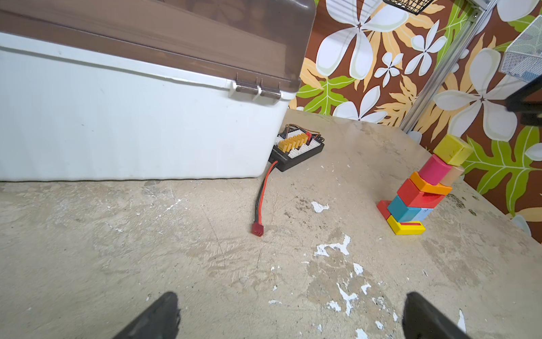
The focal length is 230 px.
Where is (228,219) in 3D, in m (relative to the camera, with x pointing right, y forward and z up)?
(-0.050, 0.277, -0.057)

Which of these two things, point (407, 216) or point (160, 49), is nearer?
point (160, 49)

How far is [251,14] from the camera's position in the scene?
0.209 metres

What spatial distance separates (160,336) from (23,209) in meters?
0.231

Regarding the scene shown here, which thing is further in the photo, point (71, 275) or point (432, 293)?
point (432, 293)

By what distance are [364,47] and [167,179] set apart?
588 millimetres

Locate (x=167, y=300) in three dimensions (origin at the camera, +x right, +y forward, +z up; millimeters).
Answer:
(-39, 90, -47)

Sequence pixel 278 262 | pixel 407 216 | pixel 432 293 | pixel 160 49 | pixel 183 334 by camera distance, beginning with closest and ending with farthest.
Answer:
pixel 183 334, pixel 160 49, pixel 278 262, pixel 432 293, pixel 407 216

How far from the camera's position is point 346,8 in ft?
1.761

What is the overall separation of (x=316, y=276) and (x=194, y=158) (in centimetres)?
19.2

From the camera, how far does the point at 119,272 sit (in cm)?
20.4

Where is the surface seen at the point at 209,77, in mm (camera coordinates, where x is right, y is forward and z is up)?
(-56, 222, 80)

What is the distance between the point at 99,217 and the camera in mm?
238

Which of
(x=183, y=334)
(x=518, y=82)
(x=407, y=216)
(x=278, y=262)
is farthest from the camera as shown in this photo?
(x=518, y=82)

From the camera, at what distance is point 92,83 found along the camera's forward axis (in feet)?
0.659

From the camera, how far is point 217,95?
238mm

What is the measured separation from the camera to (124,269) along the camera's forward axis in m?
0.207

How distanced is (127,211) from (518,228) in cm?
77.9

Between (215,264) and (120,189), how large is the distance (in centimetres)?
13.6

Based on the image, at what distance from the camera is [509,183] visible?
0.566 metres

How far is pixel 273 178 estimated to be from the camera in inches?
14.24

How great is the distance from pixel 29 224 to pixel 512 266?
0.674 metres

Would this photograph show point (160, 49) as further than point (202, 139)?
No
